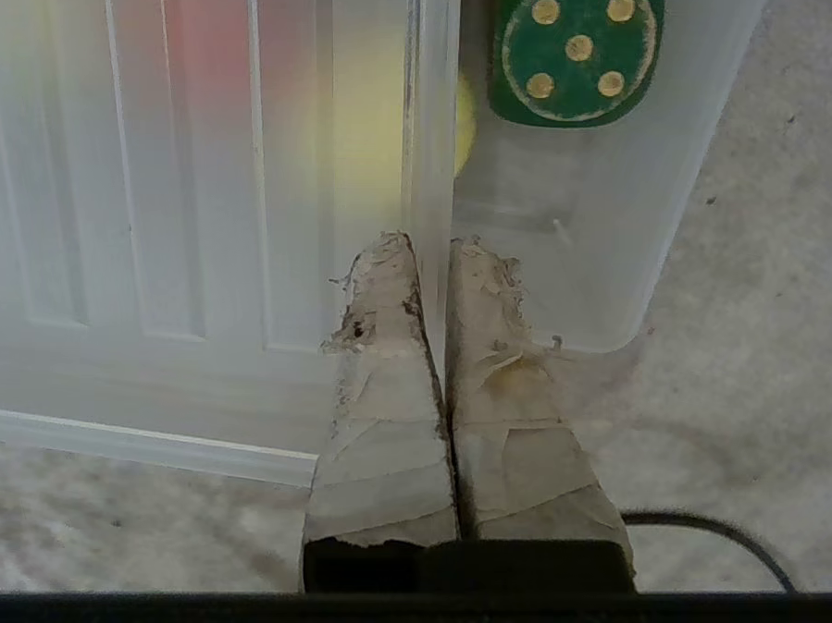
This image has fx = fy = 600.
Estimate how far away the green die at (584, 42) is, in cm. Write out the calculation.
Real size: about 5.2 cm
Endpoints: (493, 42), (658, 42)
Size in pixels = 658 - 493 = 165 px
Distance = focal length * real size / size in pixels = 600 * 5.2 / 165 = 18.9 cm
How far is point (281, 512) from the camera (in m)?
0.38
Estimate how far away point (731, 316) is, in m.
0.28
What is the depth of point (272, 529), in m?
0.38
